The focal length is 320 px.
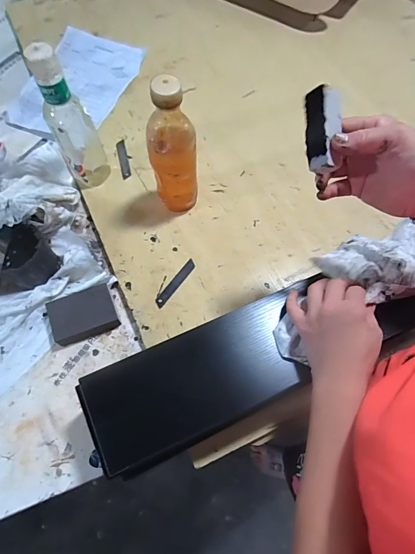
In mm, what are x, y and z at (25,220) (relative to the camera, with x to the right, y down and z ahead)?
(-280, -76, 538)

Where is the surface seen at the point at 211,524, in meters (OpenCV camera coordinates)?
(0.014, 0.905, 1.031)

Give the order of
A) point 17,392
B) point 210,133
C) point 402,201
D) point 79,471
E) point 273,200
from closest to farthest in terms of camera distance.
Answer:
point 402,201 < point 79,471 < point 17,392 < point 273,200 < point 210,133

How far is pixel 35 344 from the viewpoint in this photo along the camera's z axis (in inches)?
20.27

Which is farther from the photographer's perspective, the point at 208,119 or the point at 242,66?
the point at 242,66

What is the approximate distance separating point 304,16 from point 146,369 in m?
0.885

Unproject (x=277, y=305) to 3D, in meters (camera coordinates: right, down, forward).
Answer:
(0.095, 0.046, 0.427)

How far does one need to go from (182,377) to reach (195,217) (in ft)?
1.036

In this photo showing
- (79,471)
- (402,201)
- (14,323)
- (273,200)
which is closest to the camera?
(402,201)

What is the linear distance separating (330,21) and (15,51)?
2.444 ft

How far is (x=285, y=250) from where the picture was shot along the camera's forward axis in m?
0.576

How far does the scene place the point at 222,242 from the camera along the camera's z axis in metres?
0.585

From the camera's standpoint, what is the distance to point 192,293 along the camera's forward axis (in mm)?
536

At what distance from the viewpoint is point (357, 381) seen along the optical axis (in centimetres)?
31.8

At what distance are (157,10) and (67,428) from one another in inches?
38.32

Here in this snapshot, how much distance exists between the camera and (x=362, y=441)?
0.835 feet

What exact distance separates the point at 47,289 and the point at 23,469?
0.268m

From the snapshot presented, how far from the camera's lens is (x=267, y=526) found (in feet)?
3.279

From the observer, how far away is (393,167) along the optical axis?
31.8 centimetres

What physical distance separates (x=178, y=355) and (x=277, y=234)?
0.301 m

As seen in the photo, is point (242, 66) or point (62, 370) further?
point (242, 66)

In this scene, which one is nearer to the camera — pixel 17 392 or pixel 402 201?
pixel 402 201

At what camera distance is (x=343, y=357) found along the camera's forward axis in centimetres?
32.3
